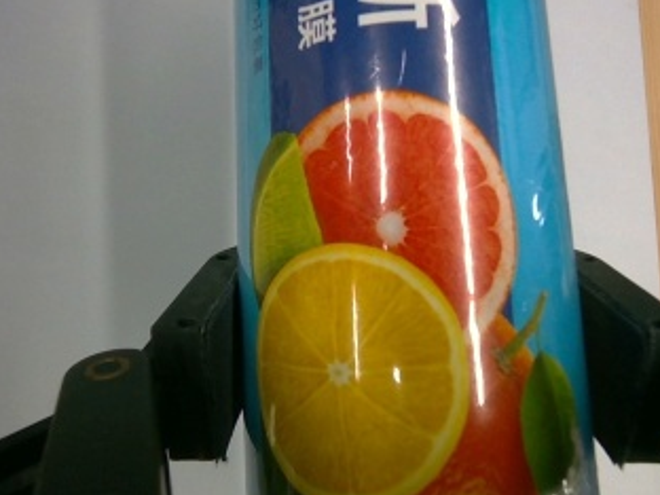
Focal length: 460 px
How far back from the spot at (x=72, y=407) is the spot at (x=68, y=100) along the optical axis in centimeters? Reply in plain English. Close to 17.6 centimetres.
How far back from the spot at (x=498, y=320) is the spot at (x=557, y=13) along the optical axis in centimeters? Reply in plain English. Close to 27.7 centimetres.
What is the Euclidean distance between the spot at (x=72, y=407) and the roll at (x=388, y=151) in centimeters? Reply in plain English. approx 5.3 centimetres
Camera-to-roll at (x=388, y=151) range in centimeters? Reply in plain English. It's about 6.7 centimetres away.
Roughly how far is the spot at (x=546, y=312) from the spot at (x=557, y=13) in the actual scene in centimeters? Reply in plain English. Just about 36.3 centimetres.
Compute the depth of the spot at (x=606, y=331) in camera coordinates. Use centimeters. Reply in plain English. The spot at (x=606, y=331) sits about 7.1 centimetres away.
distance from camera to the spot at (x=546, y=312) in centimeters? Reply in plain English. The camera is 6.7 centimetres from the spot at (x=546, y=312).
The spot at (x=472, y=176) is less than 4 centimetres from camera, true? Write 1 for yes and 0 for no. 0
